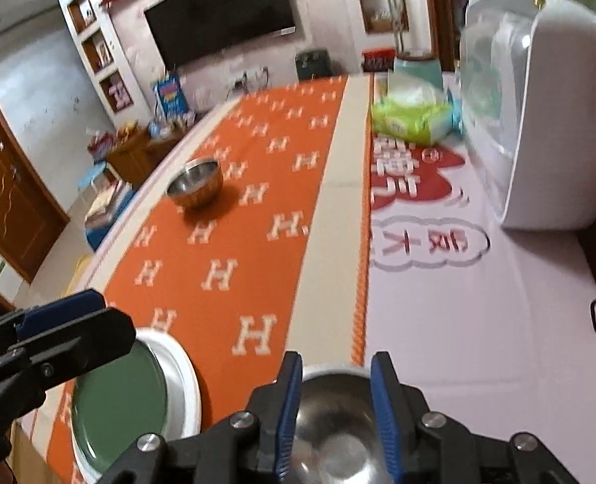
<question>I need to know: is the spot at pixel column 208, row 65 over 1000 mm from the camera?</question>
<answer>Yes.</answer>
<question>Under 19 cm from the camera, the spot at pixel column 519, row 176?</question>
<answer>No.</answer>
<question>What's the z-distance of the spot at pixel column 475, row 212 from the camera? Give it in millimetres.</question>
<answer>Close to 370 mm.</answer>
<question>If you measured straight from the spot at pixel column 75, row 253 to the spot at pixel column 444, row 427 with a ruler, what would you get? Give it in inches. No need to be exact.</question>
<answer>That's roughly 120 in.</answer>
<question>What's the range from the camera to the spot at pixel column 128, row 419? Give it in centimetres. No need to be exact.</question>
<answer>27 cm from the camera.</answer>
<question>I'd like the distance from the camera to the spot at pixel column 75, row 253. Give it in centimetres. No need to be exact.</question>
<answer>The camera is 231 cm from the spot at pixel column 75, row 253.</answer>
